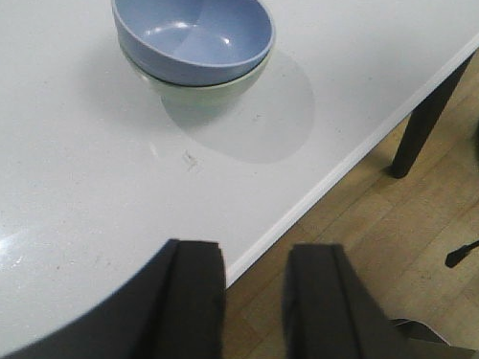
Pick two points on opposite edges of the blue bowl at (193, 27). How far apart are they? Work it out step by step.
Real size ≈ 13.2 cm
Edges: (116, 25), (273, 25)
Size in pixels = 273 - 116 = 157 px
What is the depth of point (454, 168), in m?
1.322
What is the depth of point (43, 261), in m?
0.352
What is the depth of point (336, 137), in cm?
42.3
